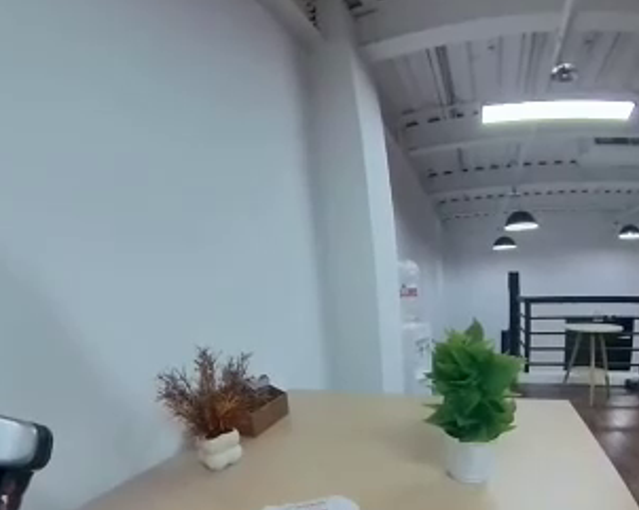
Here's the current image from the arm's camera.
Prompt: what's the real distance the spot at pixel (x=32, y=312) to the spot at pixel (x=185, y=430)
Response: 48.4 centimeters.

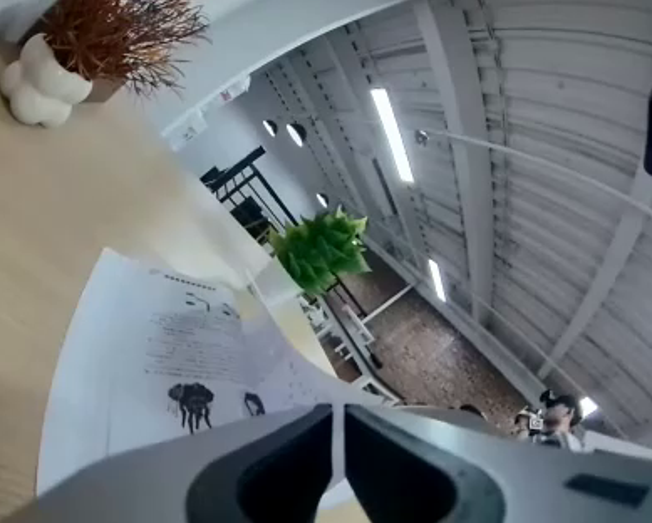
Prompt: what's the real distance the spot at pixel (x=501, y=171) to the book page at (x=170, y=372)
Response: 300.2 centimeters.

